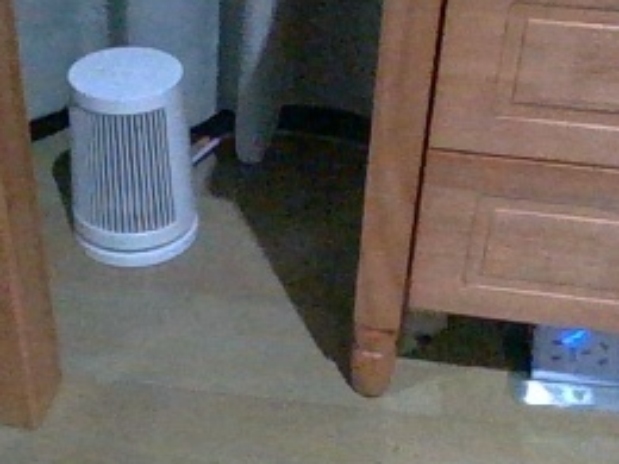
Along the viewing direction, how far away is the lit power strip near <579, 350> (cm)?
80.2 centimeters.

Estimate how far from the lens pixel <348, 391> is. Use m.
0.809 meters.

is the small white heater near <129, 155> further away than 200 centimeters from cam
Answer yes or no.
No.

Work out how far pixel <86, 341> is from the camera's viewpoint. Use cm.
84.5 centimeters.

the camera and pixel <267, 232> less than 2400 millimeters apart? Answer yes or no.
Yes.

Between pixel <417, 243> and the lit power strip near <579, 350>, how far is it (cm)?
19.3 centimeters.

